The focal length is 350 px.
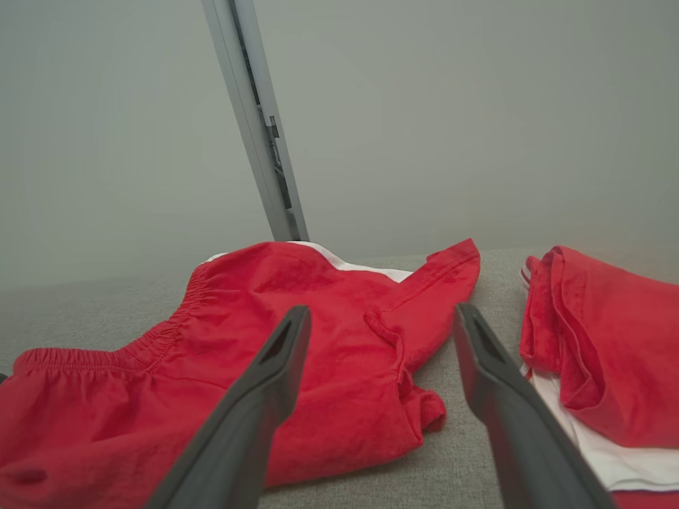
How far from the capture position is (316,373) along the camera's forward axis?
0.200 meters

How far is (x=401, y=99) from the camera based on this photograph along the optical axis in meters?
0.557

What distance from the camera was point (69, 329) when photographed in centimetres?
34.6

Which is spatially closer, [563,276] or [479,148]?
[563,276]

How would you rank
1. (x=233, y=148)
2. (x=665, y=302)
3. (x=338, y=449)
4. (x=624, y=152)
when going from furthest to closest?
(x=233, y=148) → (x=624, y=152) → (x=665, y=302) → (x=338, y=449)

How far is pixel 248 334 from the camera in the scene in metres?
0.254

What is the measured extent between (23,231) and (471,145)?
943mm

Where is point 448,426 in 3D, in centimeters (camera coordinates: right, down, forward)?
(5.8, 9.2, 17.8)

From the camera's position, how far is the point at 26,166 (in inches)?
29.47

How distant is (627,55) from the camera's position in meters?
0.459

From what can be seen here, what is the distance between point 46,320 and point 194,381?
255 millimetres

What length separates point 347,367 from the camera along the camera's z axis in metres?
0.206

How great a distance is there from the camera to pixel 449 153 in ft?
1.881

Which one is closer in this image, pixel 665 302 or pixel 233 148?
pixel 665 302

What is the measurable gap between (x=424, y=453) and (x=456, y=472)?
1.8 cm

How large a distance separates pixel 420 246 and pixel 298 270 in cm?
40.4

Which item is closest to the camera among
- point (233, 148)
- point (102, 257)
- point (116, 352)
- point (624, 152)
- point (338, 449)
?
point (338, 449)

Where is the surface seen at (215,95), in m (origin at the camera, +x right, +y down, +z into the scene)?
(-0.197, -0.255, 0.612)

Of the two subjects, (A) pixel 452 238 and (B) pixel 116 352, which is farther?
(A) pixel 452 238

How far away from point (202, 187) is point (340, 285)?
0.483 m

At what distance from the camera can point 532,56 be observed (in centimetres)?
49.0

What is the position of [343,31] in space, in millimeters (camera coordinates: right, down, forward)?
(8, -321, 537)

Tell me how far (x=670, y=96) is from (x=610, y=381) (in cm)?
54.0
